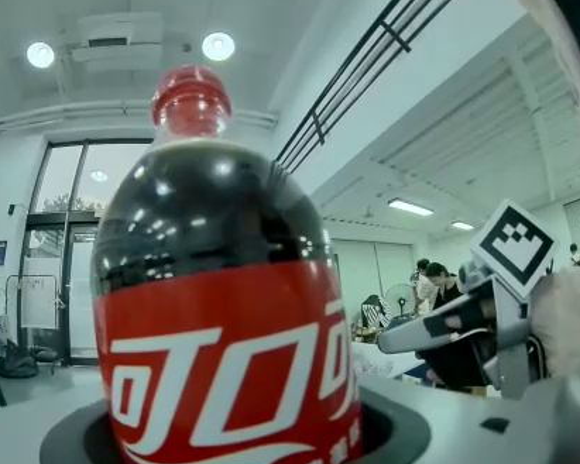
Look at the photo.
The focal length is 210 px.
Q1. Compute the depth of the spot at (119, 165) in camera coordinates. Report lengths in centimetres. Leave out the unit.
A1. 349.1

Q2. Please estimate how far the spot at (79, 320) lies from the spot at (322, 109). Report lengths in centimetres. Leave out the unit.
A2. 513.8

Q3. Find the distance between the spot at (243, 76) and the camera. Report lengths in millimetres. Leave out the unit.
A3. 3767

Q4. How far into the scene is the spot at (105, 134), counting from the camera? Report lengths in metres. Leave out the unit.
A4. 3.361

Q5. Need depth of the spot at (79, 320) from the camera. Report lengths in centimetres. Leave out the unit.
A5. 223.7

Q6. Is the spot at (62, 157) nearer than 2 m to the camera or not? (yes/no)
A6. no

